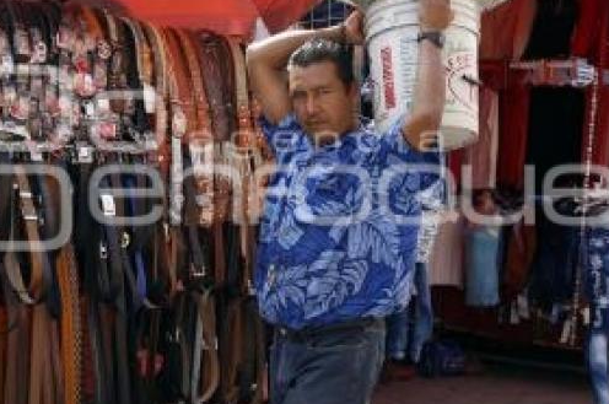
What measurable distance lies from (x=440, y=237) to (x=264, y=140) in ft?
8.39

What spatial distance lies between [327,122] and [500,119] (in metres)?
3.95

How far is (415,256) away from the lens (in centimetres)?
295

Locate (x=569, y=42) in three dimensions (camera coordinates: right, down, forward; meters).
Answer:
(1.59, -0.97, 6.39)

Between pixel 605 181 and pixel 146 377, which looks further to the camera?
pixel 605 181

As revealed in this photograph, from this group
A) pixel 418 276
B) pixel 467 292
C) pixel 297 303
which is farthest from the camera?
pixel 467 292

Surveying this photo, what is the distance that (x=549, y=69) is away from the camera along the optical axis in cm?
625

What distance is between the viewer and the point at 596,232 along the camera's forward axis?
5966mm

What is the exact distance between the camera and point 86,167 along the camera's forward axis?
3.72m

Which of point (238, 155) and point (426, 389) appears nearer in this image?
point (238, 155)

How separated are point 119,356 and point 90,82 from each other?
1.01 meters

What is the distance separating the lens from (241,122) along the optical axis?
13.6ft

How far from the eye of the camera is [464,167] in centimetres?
652

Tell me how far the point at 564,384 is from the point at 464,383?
2.20ft

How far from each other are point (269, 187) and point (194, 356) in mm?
1220

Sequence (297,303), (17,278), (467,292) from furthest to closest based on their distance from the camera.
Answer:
(467,292), (17,278), (297,303)

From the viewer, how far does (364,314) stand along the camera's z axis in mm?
2776

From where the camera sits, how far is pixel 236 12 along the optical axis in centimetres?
488

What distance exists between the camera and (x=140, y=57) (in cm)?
386

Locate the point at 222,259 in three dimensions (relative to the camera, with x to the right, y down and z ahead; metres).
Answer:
(-0.32, 0.23, 4.07)

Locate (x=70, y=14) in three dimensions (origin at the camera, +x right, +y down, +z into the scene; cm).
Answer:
(-86, -69, 375)

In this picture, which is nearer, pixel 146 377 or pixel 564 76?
pixel 146 377

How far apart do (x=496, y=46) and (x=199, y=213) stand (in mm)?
3202
